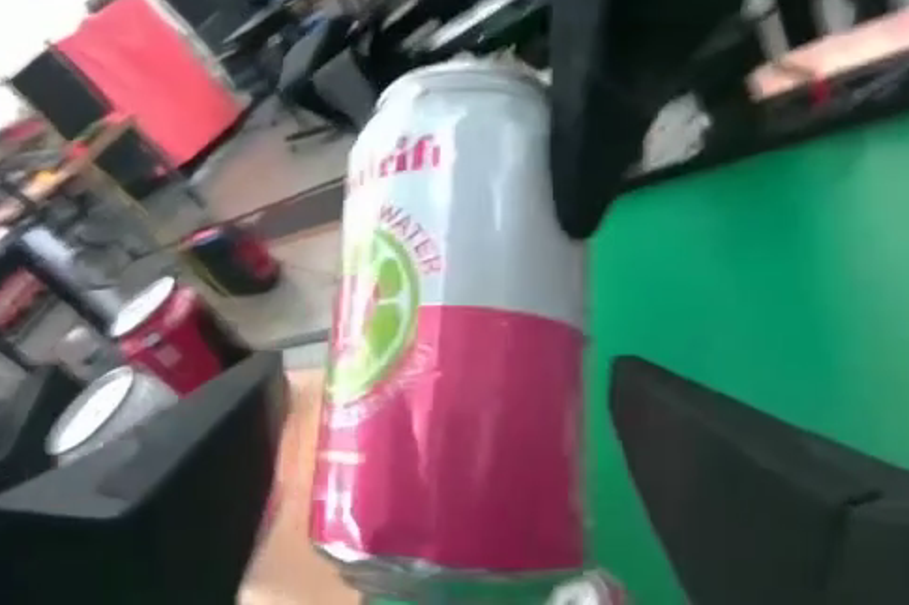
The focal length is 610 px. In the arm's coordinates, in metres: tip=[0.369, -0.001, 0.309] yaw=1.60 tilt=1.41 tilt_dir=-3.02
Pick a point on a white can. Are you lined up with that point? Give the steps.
White can: at (452, 383)
Where the gripper would land if lowered vertically: (513, 468)
Offset right in the image ≈ -0.005 m
Offset up in the image ≈ 0.013 m
Image right, in the arm's axes = (cos(yaw), sin(yaw)) = (cos(1.60), sin(1.60)) = (-0.029, 1.000)
Image up, in the arm's axes = (-sin(yaw), cos(yaw)) = (-1.000, -0.029)
Move = offset right × image right + offset up × image up = -0.005 × (-0.029, 1.000) + 0.013 × (-1.000, -0.029) = (-0.013, -0.005) m
Goal = tip + move = (0.369, -0.001) + (-0.013, -0.005) = (0.356, -0.006) m
Distance to move = √((-0.013)² + (-0.005)²) = 0.014 m
Lined up (within 0.02 m)? 0.014 < 0.02, so yes
